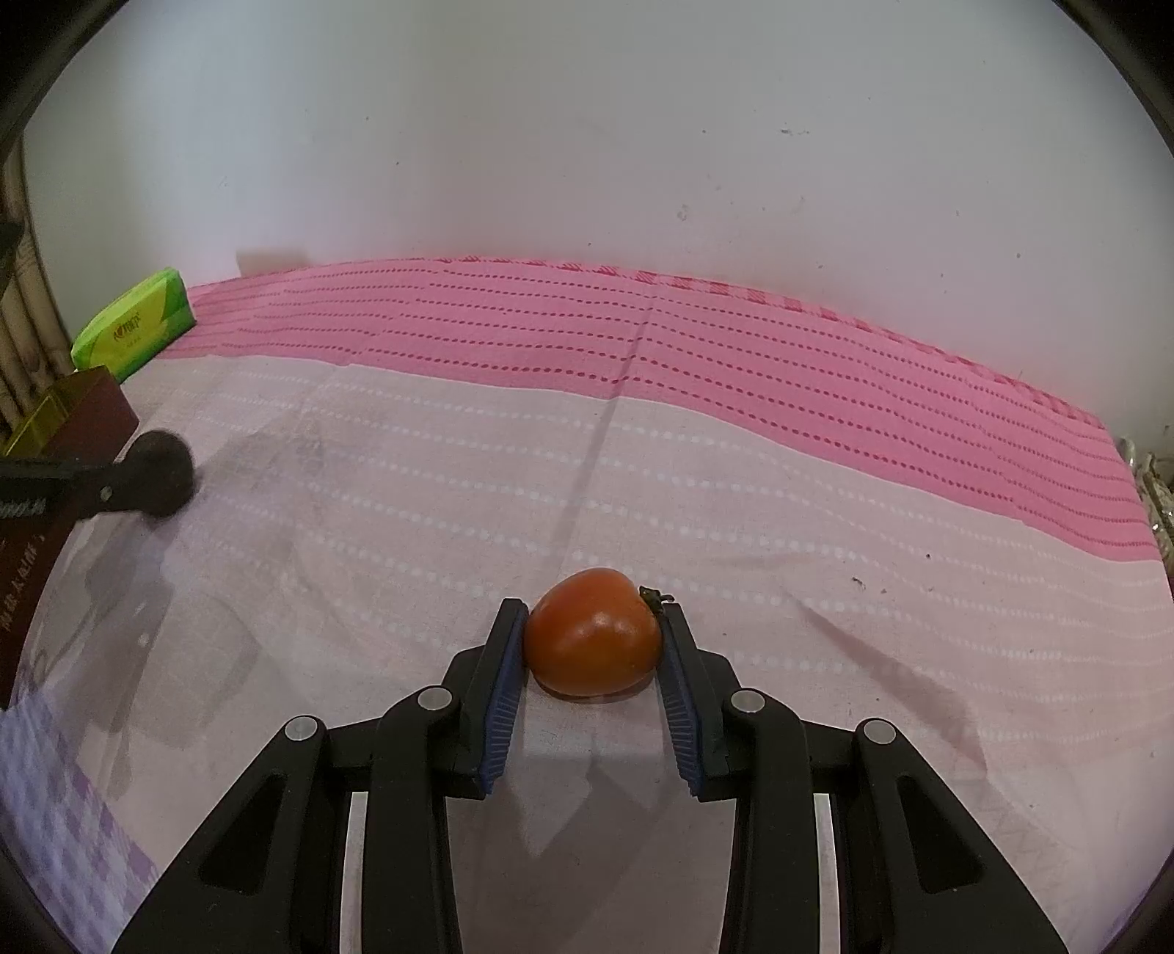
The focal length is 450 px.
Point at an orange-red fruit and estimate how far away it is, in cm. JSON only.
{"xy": [593, 643], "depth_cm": 10.2}
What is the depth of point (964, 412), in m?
0.205
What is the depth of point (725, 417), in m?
0.189
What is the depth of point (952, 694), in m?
0.106
